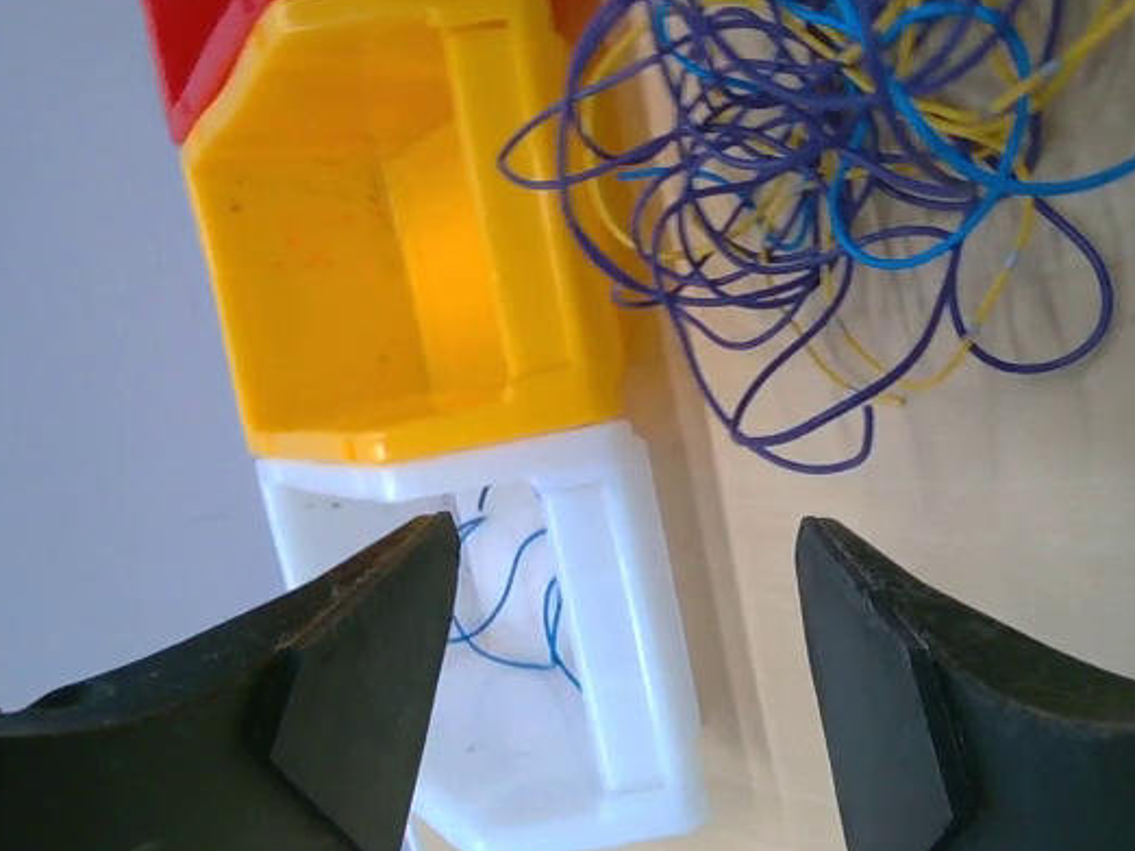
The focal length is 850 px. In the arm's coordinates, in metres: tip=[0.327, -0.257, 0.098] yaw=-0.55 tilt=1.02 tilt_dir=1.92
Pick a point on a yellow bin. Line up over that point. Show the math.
Yellow bin: at (414, 305)
Where the gripper would land: (900, 437)
Gap right in the picture ≈ -0.240 m
Gap up in the picture ≈ -0.001 m
Picture right, in the arm's axes = (cos(yaw), sin(yaw)) = (cos(-0.55), sin(-0.55)) = (0.853, -0.523)
Picture up, in the arm's axes = (-sin(yaw), cos(yaw)) = (0.523, 0.853)
Move = gap right × picture right + gap up × picture up = -0.240 × (0.853, -0.523) + (-0.001) × (0.523, 0.853) = (-0.205, 0.125) m
Goal = tip + move = (0.327, -0.257) + (-0.205, 0.125) = (0.122, -0.132) m
Length of the move = √((-0.205)² + 0.125²) = 0.240 m
Already lined up (within 0.02 m)? 0.240 ≥ 0.02, so no
